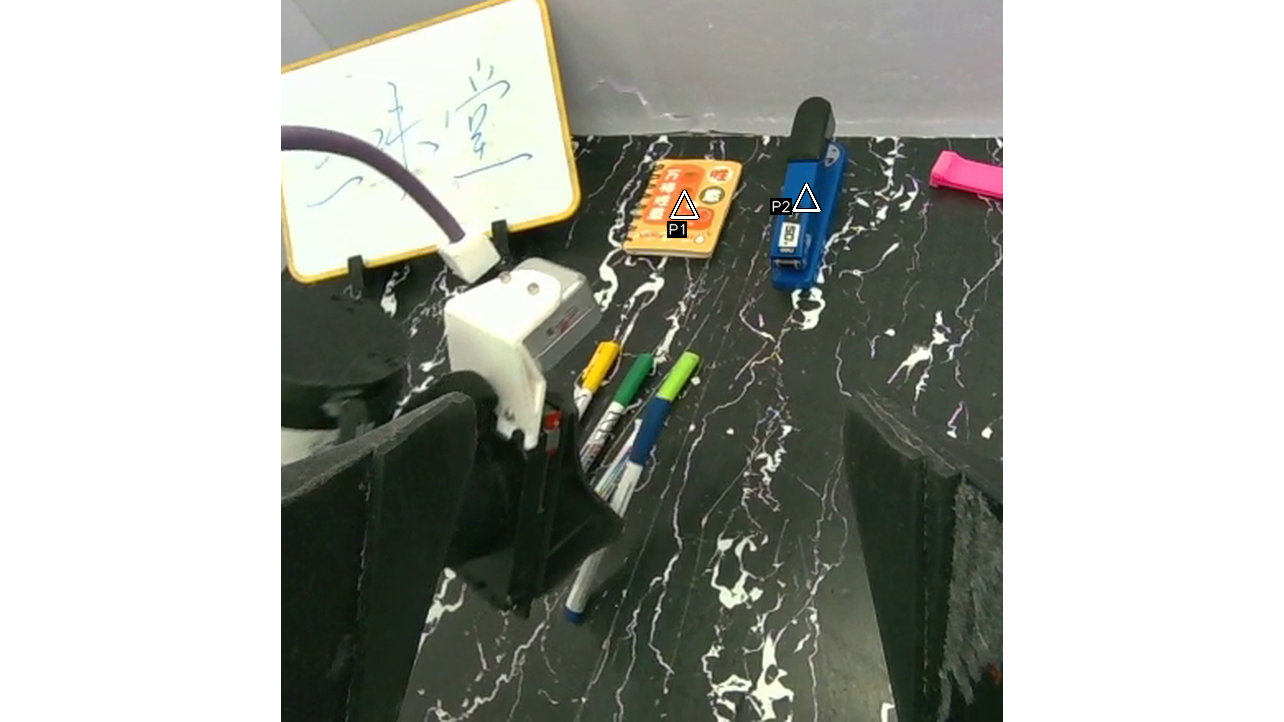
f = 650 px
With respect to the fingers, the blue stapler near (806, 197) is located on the right.
